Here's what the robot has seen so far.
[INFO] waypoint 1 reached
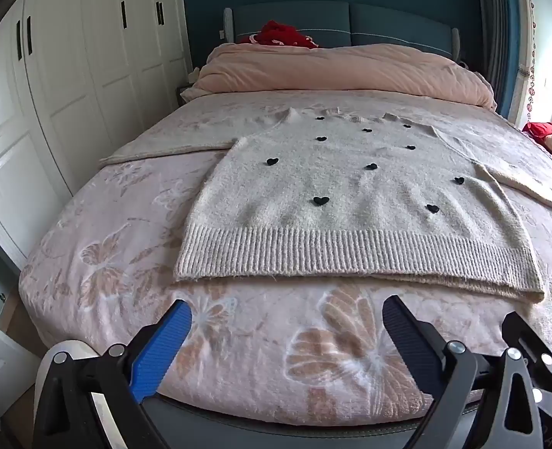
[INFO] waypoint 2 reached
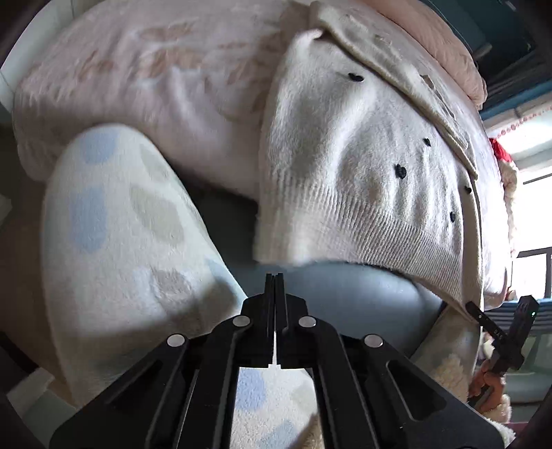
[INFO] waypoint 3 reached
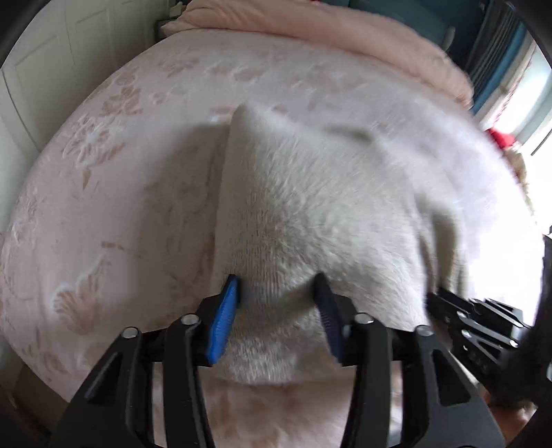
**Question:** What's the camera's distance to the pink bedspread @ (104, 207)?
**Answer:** About 16.3 cm.

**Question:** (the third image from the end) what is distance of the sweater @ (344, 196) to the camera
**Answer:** Close to 29.1 cm.

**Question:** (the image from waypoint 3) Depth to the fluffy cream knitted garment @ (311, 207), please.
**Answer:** About 12.8 cm.

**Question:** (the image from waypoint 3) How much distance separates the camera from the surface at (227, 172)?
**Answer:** Depth: 15.7 cm.

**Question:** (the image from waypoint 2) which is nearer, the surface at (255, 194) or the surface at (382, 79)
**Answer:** Should be the surface at (255, 194).

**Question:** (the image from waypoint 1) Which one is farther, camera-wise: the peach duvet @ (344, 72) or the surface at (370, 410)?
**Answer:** The peach duvet @ (344, 72) is farther.

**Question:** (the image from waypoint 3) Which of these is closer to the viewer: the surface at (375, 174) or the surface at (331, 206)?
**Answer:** It's the surface at (331, 206).

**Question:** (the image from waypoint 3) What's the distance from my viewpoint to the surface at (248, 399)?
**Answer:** About 11.9 cm.

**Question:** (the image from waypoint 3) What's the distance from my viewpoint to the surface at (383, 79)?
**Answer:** It's about 50.3 cm away.

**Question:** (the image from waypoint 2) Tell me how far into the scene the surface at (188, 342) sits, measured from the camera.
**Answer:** Its depth is about 6.3 cm.

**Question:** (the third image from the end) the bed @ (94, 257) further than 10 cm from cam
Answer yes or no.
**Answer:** Yes.

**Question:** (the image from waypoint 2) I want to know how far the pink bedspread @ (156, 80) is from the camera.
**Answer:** Close to 12.6 cm.

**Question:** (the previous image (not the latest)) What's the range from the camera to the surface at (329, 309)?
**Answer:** About 17.9 cm.

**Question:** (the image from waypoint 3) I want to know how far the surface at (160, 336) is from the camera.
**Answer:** 6.9 cm from the camera.

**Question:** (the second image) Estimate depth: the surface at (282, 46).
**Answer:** Close to 18.2 cm.

